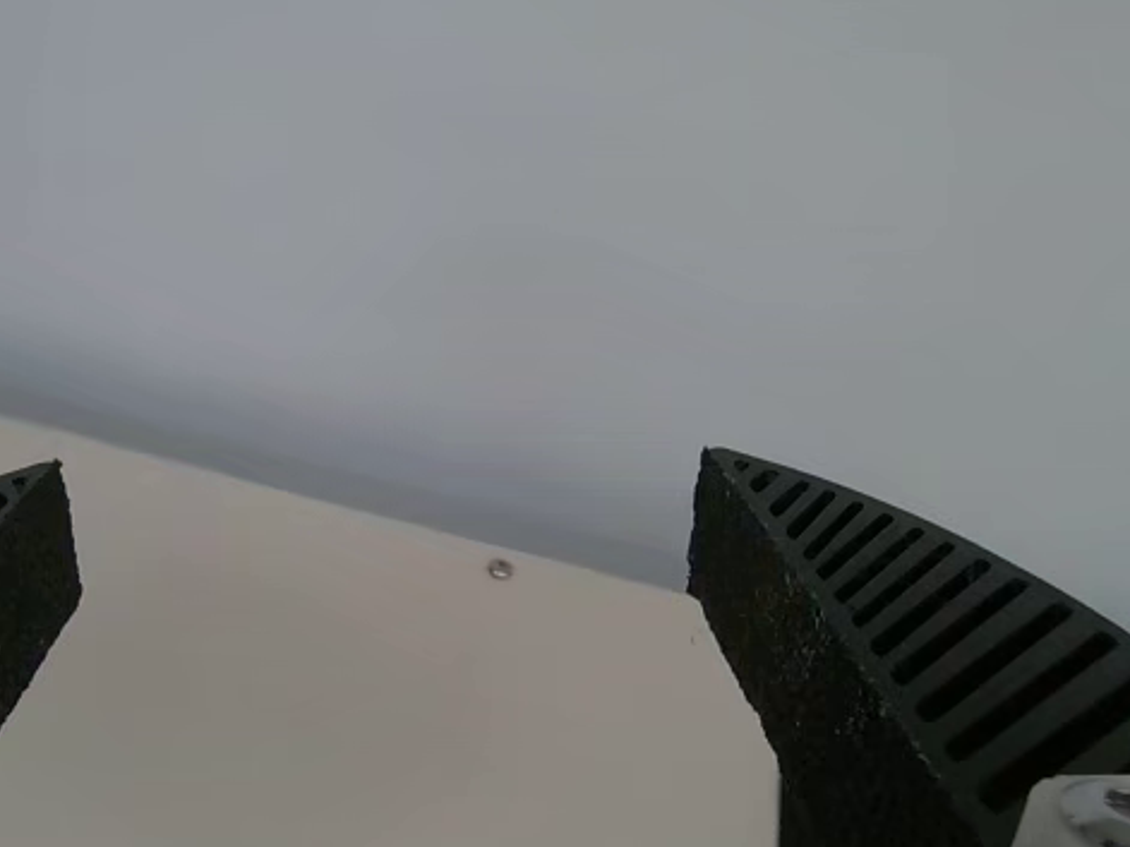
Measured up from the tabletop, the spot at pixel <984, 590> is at 31.3 cm.
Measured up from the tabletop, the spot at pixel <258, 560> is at 0.0 cm.
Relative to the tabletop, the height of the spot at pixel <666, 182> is 20.0 cm.
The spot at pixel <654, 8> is 27.2 cm above the tabletop.
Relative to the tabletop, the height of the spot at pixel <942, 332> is 15.2 cm.
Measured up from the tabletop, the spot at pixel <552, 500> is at 0.0 cm.
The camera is 37.2 cm above the tabletop.
